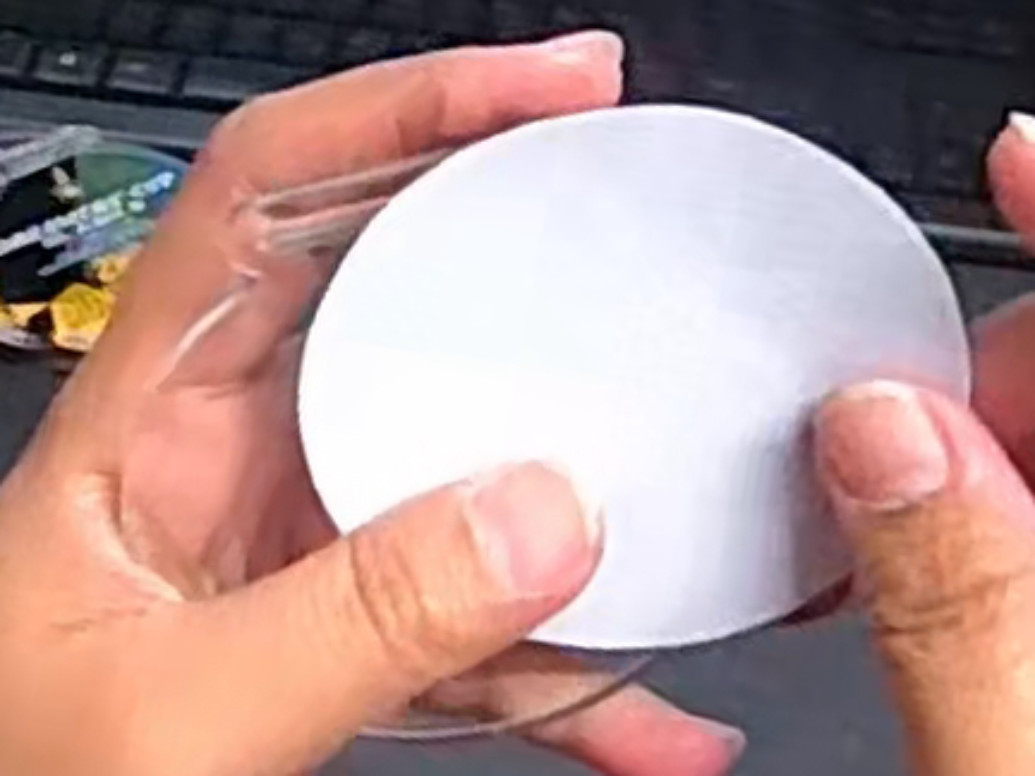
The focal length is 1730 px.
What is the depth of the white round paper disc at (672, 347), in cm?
19.6
